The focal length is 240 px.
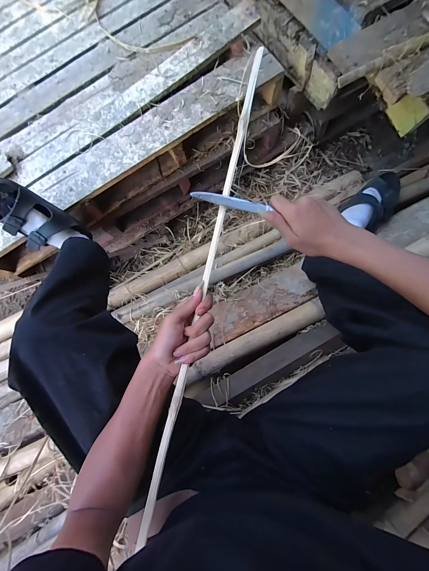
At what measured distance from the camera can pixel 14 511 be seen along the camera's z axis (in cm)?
56.1

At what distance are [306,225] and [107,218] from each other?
62.3cm

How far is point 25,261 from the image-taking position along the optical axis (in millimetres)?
705

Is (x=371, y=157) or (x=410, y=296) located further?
(x=371, y=157)

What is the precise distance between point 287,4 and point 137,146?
548mm

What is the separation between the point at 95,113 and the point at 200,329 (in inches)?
27.92

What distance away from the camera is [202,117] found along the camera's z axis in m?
0.63

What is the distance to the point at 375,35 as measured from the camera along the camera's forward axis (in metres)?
0.50

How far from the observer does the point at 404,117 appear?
0.54 metres

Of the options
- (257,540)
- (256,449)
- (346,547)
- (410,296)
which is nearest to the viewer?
(346,547)

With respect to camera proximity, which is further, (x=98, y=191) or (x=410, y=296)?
(x=98, y=191)

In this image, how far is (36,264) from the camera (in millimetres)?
739

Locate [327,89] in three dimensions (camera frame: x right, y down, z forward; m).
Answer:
(0.316, -0.549, 0.663)

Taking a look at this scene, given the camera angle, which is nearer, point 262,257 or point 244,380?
point 244,380

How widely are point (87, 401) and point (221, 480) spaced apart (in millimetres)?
233

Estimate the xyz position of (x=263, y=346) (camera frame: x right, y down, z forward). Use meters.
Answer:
(0.122, 0.151, 0.584)

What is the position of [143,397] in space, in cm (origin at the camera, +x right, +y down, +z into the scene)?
(-9.8, 15.5, 32.9)

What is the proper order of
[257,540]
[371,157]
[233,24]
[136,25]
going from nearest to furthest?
[257,540], [233,24], [136,25], [371,157]

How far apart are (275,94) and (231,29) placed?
187 millimetres

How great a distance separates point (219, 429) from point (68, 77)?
1005mm

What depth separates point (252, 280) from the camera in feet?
2.30

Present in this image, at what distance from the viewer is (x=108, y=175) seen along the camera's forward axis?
0.63 metres

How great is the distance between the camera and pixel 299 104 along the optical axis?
783 mm
